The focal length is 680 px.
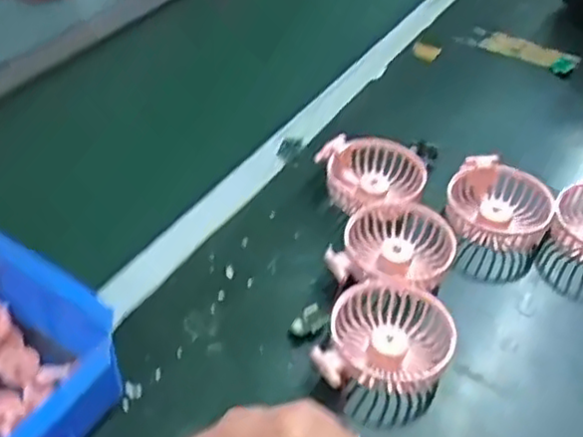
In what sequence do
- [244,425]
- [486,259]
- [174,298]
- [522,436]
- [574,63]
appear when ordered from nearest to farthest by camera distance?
[244,425] < [522,436] < [174,298] < [486,259] < [574,63]

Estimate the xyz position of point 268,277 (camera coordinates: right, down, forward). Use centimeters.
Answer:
(-2.0, 5.0, 58.5)

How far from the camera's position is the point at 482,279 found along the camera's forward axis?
24.70 inches

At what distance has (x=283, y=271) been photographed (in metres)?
0.593

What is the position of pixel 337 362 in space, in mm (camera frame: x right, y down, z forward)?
(32, 101, 483)

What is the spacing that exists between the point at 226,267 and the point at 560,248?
29.5 centimetres

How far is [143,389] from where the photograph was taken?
499 mm

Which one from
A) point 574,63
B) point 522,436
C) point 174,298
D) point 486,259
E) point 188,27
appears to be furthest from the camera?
point 188,27

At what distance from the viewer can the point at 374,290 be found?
1.760 feet

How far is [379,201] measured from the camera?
2.006 ft

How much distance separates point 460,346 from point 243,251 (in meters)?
0.197

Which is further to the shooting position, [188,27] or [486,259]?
[188,27]

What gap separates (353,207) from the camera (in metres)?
0.619

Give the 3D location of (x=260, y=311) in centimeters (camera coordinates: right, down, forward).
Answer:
(-2.6, 7.5, 55.4)

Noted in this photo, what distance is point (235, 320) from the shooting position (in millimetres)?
545

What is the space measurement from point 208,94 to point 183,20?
0.672ft

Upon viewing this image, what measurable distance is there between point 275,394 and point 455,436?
0.127 m

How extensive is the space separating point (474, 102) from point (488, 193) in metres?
0.212

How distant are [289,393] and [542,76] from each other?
0.532 m

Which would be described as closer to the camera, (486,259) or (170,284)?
(170,284)

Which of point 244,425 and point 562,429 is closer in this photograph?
point 244,425

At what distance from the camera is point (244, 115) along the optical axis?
1.836 meters

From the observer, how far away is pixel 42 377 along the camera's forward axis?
0.462m
